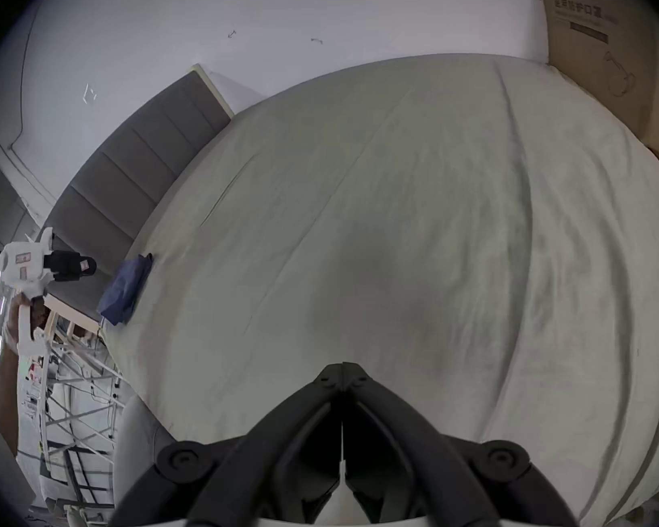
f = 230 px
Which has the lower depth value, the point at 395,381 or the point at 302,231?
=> the point at 395,381
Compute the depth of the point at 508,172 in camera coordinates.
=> 19.1 centimetres
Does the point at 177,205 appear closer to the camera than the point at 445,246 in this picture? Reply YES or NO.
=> NO
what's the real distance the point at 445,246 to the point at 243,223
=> 27.1 centimetres
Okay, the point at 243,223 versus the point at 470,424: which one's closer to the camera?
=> the point at 470,424
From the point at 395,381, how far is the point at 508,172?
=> 24.5 centimetres
